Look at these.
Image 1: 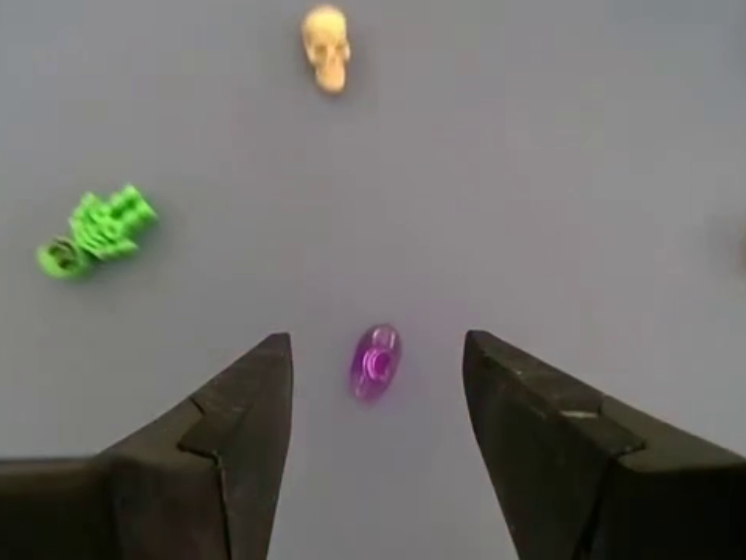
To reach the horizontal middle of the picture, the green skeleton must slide right.
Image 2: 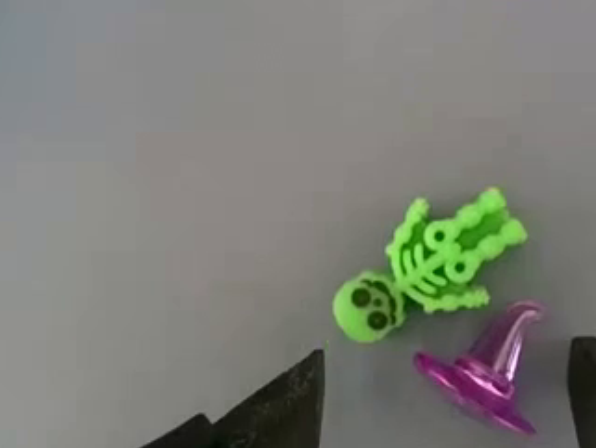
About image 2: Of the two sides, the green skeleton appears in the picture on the right.
